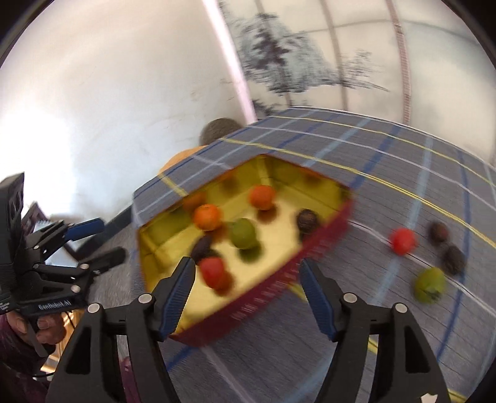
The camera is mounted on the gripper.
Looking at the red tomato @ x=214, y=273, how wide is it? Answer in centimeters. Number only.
2.5
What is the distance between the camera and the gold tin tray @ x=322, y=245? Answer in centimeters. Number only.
17.8
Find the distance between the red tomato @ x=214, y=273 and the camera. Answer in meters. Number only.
0.186
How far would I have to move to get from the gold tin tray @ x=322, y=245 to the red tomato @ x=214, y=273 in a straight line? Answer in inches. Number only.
4.5
